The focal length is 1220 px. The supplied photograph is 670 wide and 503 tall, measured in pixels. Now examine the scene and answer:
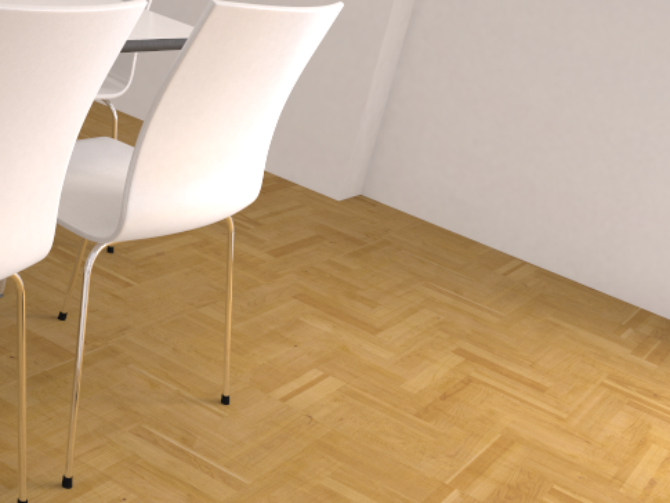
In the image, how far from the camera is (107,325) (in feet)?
9.65

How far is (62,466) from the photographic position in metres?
2.32

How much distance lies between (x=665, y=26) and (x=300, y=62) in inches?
79.1

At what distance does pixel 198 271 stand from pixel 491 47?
4.84 ft

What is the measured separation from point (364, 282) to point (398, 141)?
3.11 ft

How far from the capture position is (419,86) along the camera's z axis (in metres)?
4.43

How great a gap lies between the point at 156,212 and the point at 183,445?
1.83 feet

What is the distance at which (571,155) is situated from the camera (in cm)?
421

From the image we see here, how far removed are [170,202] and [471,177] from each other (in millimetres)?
2324

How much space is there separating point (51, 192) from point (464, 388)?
60.0 inches

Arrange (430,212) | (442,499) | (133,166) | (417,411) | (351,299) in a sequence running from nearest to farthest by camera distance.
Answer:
(133,166), (442,499), (417,411), (351,299), (430,212)

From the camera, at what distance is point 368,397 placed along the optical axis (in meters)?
2.96

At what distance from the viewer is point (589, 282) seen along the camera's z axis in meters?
4.26

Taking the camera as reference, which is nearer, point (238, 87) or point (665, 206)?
point (238, 87)

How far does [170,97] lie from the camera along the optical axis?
6.82 ft

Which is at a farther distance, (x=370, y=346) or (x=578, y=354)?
(x=578, y=354)

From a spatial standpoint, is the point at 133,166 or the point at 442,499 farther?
the point at 442,499

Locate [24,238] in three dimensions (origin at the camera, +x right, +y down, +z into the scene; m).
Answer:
(-0.48, -0.02, 1.88)

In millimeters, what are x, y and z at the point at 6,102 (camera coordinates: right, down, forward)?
(-449, -203, 1654)

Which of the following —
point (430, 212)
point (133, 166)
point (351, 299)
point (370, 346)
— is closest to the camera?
point (133, 166)

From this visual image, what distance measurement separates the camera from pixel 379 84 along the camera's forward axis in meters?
4.37

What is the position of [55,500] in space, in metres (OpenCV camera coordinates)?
(-0.50, 0.44, 2.21)

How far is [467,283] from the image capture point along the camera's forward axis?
3951mm
